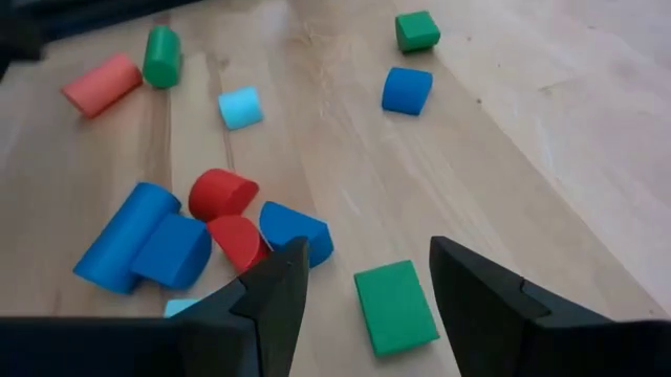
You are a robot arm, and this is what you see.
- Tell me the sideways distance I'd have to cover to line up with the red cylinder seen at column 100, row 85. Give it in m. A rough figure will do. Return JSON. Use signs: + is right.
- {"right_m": -0.22}
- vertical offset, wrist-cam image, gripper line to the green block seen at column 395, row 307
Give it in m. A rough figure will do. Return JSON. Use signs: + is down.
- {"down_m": 0.05}
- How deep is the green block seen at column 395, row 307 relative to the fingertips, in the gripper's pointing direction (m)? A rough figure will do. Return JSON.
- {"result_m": 0.03}
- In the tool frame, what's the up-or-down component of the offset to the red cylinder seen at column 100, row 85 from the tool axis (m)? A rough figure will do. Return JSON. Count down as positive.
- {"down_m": -0.04}
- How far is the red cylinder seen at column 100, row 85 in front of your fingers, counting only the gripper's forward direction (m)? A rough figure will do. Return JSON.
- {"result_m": 0.22}
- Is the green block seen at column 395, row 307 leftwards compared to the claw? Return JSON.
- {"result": false}
